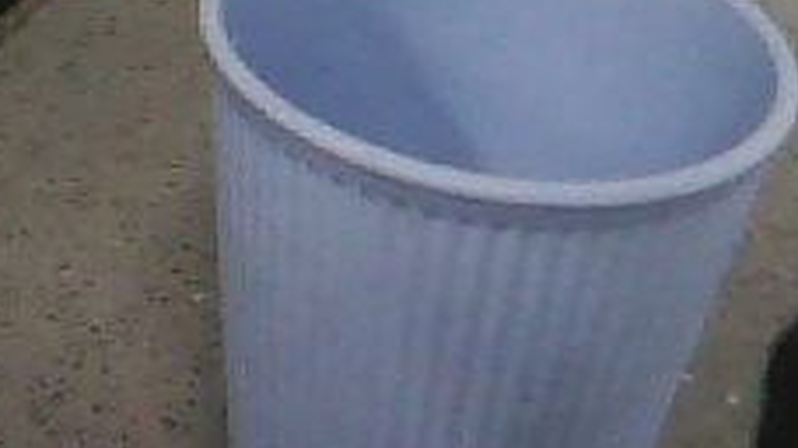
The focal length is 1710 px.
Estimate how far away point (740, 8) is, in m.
0.254
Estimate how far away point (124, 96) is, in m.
0.425
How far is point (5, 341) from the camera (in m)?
0.341
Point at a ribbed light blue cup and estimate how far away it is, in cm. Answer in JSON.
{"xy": [502, 117], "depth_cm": 28.6}
